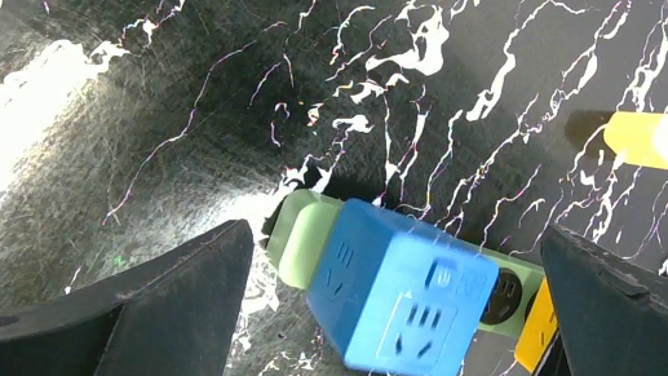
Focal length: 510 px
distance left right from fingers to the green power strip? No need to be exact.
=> Left: 5cm.
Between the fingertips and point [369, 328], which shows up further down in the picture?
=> Point [369, 328].
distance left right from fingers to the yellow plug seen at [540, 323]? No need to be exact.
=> Right: 8cm.
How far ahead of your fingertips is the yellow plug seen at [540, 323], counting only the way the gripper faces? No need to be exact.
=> 4cm.
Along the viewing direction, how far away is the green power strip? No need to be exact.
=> 25cm.
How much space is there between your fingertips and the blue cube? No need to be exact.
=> 6cm.
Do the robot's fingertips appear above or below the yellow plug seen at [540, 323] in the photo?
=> Above.
